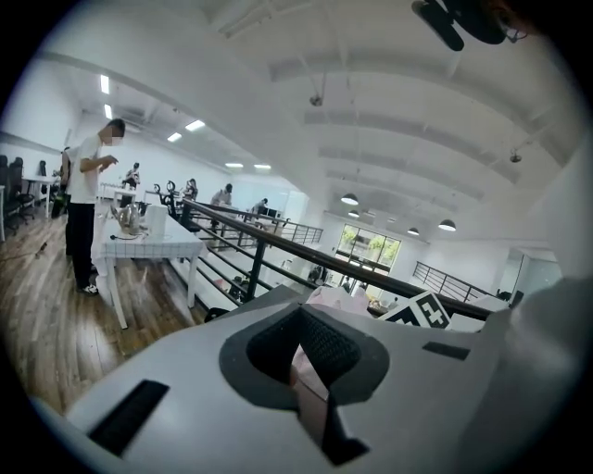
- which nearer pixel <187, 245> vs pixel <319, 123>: pixel <187, 245>
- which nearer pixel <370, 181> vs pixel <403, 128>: pixel <403, 128>
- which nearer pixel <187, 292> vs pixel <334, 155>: pixel <187, 292>
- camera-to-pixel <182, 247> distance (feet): 3.1
